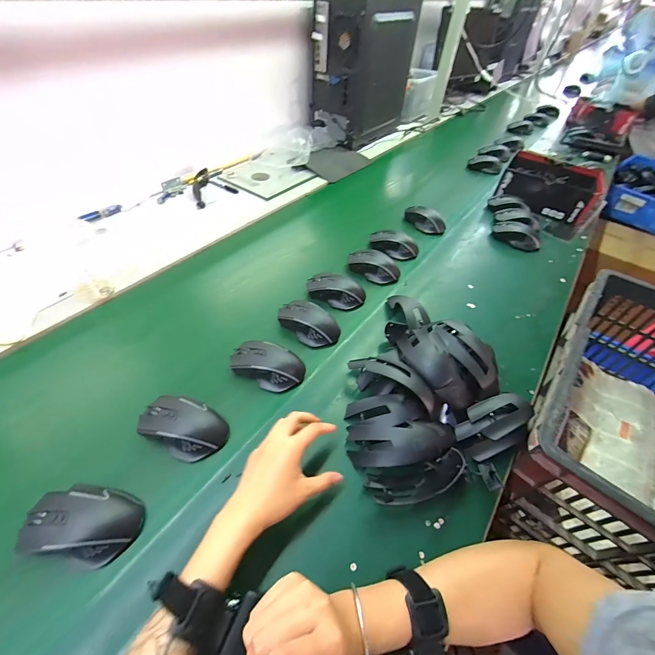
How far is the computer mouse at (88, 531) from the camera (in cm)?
35.0
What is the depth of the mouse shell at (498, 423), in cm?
44.5
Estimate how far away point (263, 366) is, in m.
0.484
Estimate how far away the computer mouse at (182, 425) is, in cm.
43.3
